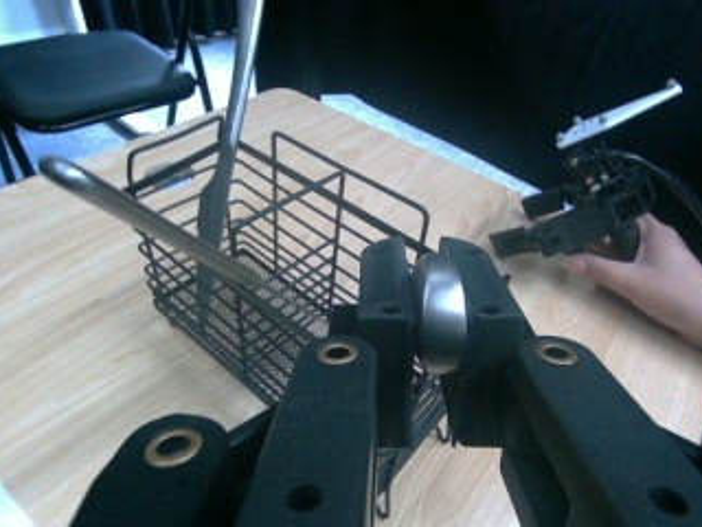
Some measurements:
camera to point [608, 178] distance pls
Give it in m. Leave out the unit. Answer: 0.369
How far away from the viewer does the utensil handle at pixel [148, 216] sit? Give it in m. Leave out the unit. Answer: 0.150
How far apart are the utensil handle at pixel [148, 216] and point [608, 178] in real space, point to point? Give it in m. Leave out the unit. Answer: 0.351
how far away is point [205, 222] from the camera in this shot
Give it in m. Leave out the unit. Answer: 0.307
